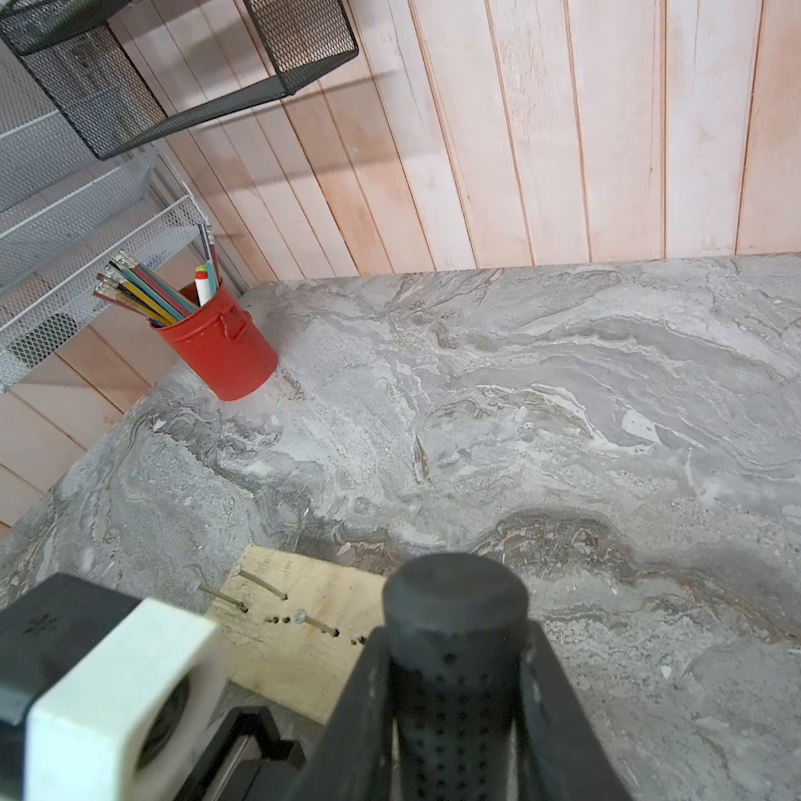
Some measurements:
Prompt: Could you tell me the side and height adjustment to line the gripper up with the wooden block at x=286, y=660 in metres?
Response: left by 0.109 meters and down by 0.175 meters

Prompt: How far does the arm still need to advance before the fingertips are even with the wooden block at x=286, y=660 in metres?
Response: 0.118 meters

